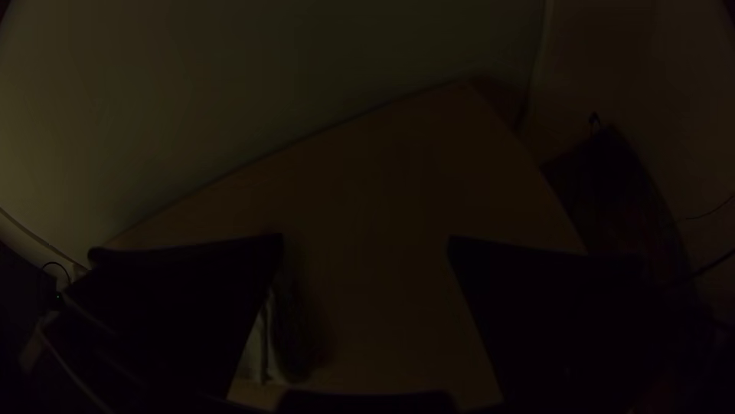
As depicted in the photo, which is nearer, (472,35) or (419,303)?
(419,303)

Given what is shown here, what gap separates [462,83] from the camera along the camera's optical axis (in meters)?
0.461

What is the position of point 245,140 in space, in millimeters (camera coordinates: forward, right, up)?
(466, -231, 66)

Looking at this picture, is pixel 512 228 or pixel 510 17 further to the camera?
pixel 510 17

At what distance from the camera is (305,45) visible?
1.194ft

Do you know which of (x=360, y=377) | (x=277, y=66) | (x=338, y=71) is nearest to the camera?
(x=360, y=377)

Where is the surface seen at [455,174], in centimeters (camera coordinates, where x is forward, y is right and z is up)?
(37.1, 13.0, 0.1)

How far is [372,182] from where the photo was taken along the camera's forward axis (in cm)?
39.6

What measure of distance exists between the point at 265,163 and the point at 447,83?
1.322 feet

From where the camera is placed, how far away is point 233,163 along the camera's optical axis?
497 millimetres

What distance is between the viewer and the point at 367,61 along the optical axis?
1.386 ft

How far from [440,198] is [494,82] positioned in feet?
1.264

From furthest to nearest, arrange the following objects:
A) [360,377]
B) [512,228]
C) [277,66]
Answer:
[277,66] → [512,228] → [360,377]

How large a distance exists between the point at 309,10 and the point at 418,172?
0.953ft

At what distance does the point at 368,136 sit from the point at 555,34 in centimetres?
54.8

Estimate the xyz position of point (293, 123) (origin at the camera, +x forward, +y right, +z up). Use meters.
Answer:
(0.474, -0.136, 0.097)

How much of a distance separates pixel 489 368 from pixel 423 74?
49.9 centimetres

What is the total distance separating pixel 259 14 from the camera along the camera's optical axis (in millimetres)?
299

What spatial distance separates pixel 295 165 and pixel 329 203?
107mm

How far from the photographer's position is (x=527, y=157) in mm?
353

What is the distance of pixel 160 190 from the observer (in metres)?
0.470

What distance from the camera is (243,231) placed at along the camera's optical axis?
40.7 centimetres

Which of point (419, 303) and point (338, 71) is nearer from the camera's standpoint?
point (419, 303)
